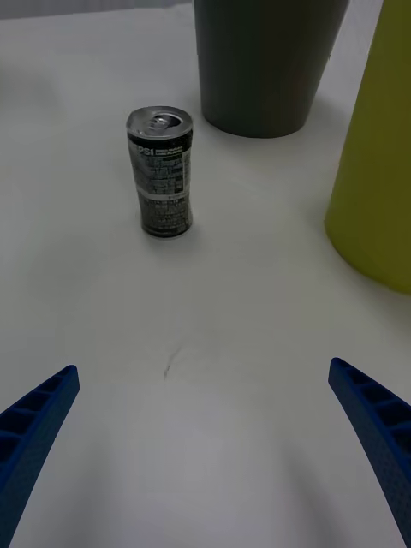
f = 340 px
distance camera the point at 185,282 That's 28.4 cm.
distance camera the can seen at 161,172 That's 26.2 cm.
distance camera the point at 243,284 That's 28.6 cm.
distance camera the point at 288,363 That's 24.2 cm.
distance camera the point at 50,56 That's 60.3 cm.
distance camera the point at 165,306 That's 26.6 cm.
